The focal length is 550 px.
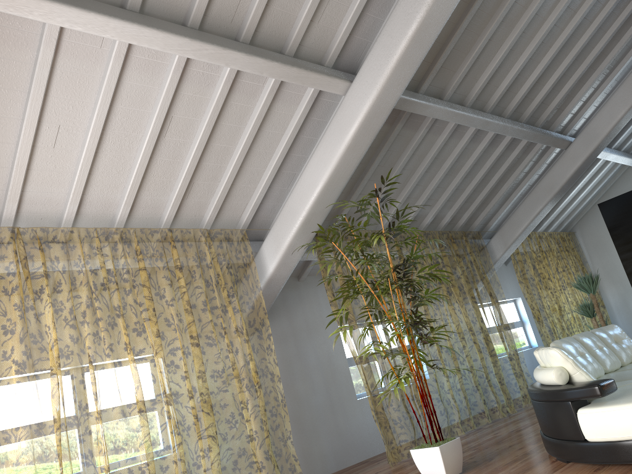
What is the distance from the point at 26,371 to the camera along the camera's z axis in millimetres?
10223

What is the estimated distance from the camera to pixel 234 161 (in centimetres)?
483

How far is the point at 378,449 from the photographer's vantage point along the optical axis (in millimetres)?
6657

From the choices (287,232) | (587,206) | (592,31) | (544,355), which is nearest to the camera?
(544,355)

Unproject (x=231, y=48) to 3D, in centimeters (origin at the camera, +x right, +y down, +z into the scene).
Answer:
(-59, -131, 380)

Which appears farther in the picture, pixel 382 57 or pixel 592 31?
pixel 592 31

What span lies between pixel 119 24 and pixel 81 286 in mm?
8521

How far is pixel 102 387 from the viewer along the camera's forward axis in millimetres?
10170

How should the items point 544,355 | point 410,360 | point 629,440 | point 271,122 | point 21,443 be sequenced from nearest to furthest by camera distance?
point 629,440 < point 544,355 < point 410,360 < point 271,122 < point 21,443

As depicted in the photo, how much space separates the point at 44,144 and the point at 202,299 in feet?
22.6

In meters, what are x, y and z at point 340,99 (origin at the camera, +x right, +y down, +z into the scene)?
(0.22, -1.27, 5.04)

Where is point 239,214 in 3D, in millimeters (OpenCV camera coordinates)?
(-759, -224, 5451)

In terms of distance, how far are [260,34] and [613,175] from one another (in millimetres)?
8300

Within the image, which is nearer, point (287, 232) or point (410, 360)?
point (410, 360)

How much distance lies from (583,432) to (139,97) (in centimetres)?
380

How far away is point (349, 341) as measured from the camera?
1236cm

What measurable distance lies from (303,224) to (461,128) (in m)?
2.52

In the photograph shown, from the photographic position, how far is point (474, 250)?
40.2 ft

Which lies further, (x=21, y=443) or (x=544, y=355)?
(x=21, y=443)

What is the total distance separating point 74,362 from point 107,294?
1.38 m

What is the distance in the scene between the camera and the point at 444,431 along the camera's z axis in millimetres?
9258

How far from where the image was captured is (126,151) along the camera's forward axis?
13.9 ft

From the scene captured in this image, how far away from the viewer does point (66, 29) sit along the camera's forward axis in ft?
11.2
